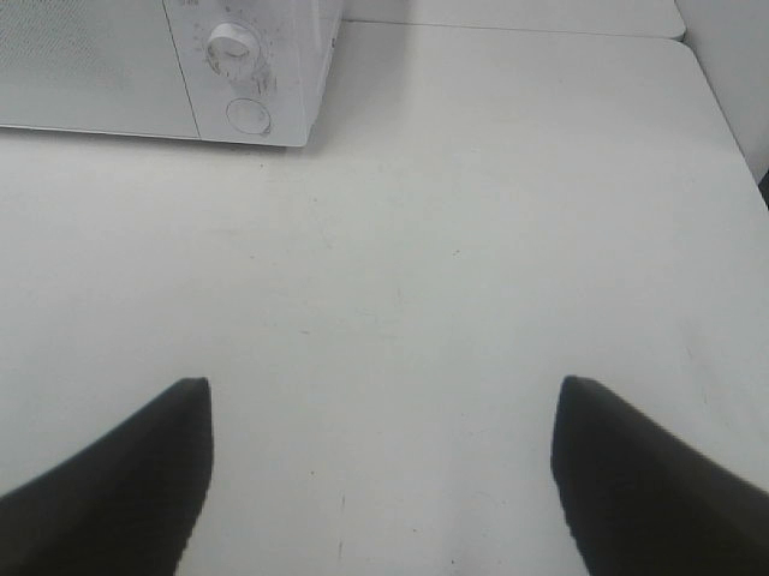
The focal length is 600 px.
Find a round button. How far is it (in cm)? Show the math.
Position in the image: (246, 114)
Opposite edges: (228, 114), (271, 119)
Size in pixels = sqrt((271 - 228)^2 + (119 - 114)^2) = 43 px
Actual size: about 3.5 cm
Distance from the camera = focal length * actual size / size in pixels = 600 * 3.5 / 43 = 48.8 cm
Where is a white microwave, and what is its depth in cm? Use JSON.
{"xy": [220, 71], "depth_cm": 44.5}
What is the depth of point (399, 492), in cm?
34.9
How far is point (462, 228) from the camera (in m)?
0.482
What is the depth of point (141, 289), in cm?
43.8
